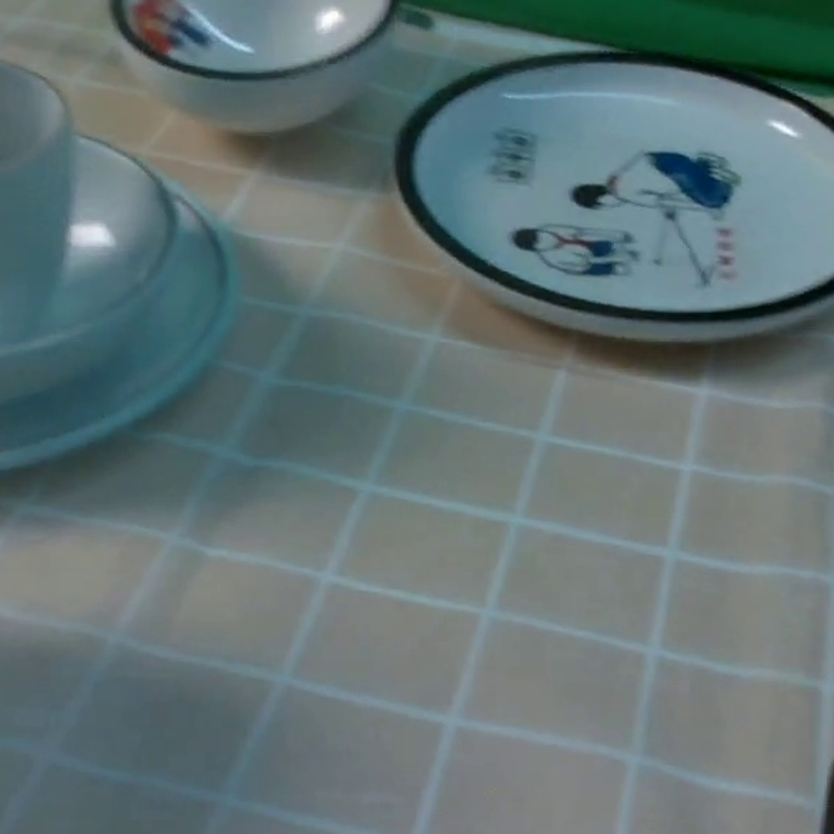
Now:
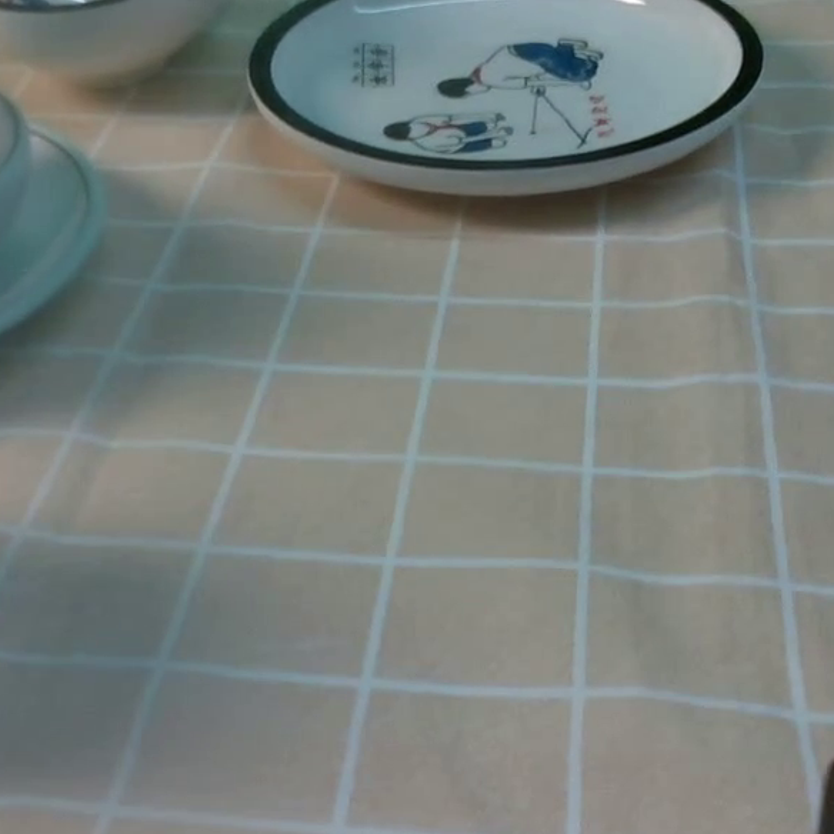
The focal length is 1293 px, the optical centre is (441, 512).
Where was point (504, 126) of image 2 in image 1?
[630, 250]
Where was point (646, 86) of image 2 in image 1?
[777, 230]
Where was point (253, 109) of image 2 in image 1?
[390, 190]
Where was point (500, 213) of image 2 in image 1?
[608, 347]
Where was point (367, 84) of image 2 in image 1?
[503, 179]
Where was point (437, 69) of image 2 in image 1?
[575, 170]
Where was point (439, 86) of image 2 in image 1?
[573, 191]
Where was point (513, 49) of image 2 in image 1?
[653, 158]
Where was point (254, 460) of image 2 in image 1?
[340, 590]
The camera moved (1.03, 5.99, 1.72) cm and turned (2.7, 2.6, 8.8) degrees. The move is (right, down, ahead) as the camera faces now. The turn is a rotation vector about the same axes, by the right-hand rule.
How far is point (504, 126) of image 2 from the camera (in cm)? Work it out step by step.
Same point in image 1: (630, 250)
Lens distortion: small
Corrected for the turn = (630, 250) rotated by (-2.7, -2.6, -8.8) degrees = (532, 293)
Parallax in y = 293 - 126 = 167 px
Pixels from centre = 293 - 512 = -219 px
Depth = (focal length * move down - pixels from centre * move ahead) / parallax = (1293 * 5.99 - (-219) * 1.72) / 167 = (7745.07 - (-376.68)) / 167 = 8121.75 / 167 = 48.6 cm
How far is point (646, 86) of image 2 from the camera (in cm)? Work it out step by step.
Same point in image 1: (777, 230)
Lens distortion: small
Corrected for the turn = (777, 230) rotated by (-2.7, -2.6, -8.8) degrees = (671, 253)
Parallax in y = 253 - 86 = 167 px
Pixels from centre = 253 - 512 = -259 px
Depth = (focal length * move down - pixels from centre * move ahead) / parallax = (1293 * 5.99 - (-259) * 1.72) / 167 = (7745.07 - (-445.48)) / 167 = 8190.55 / 167 = 49.0 cm
